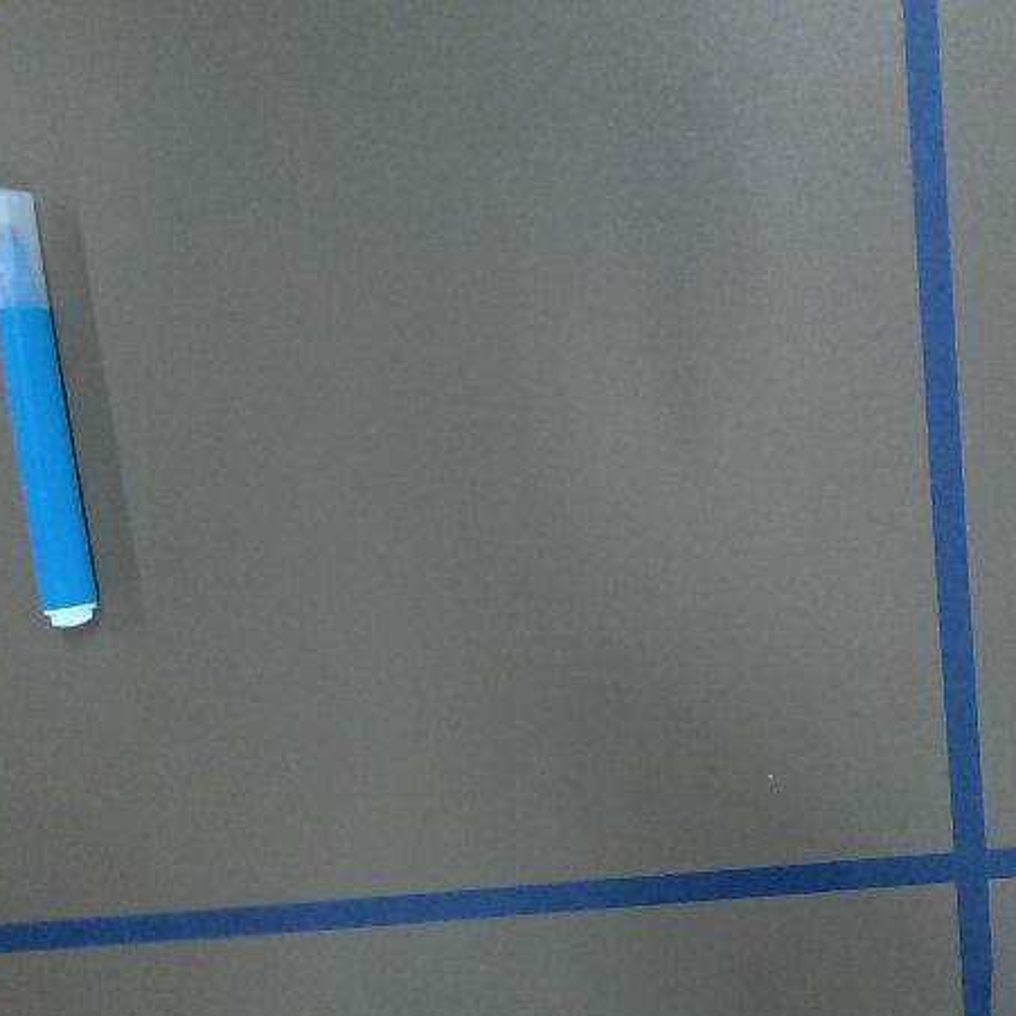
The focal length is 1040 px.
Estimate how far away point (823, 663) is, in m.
0.328
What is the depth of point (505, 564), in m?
0.328
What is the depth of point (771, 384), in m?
0.321
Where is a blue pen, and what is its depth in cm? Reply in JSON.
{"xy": [7, 212], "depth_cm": 31.3}
